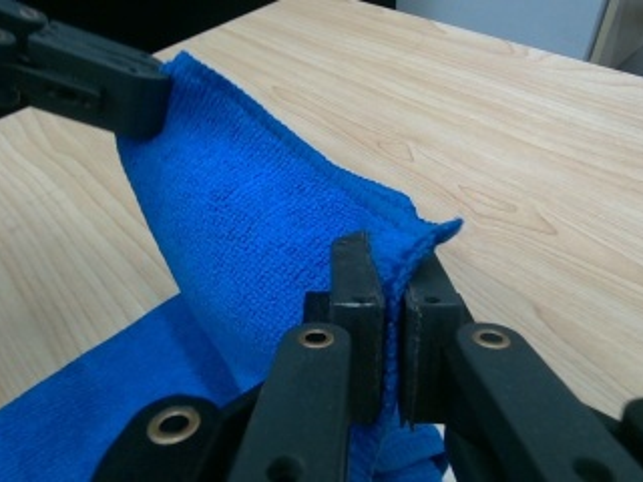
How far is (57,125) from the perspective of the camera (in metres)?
0.373

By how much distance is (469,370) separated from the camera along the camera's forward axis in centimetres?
6.3

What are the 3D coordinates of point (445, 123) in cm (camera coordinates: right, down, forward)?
(8.8, -8.4, 30.8)

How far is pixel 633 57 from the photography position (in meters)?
1.401

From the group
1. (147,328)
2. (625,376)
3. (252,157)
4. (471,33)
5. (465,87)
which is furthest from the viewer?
(471,33)

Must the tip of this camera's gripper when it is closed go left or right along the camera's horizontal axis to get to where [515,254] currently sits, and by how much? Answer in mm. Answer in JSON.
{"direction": "right", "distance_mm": 88}

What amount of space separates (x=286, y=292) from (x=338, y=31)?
0.399 meters

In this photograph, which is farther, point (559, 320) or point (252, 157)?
point (559, 320)

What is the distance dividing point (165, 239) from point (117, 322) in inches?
4.22

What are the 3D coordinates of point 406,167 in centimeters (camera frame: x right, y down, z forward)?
(5.5, -4.7, 28.0)

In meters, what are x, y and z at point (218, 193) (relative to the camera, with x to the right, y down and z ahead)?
(-0.031, -0.014, 0.131)

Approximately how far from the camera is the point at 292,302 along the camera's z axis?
10.4cm

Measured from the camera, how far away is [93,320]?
23.0cm

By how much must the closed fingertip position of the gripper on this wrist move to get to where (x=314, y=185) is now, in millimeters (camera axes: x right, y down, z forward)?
(-15, -21, 6)

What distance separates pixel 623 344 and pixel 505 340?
15.5 centimetres

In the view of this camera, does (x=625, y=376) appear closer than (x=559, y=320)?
Yes

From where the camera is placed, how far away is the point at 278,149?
131 mm

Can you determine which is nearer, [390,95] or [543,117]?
[543,117]

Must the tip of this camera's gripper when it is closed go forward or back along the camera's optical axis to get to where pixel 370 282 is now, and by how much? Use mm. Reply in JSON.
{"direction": "back", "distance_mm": 30}

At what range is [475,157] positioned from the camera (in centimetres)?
27.9

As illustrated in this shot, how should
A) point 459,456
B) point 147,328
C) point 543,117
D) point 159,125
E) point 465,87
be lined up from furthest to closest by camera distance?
point 465,87, point 543,117, point 147,328, point 159,125, point 459,456

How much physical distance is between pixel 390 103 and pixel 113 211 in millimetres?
212

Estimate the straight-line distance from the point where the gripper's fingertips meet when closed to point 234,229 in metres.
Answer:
0.040

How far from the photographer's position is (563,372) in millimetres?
178

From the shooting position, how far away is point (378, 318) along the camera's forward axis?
75 millimetres

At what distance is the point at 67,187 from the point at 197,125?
0.211 meters
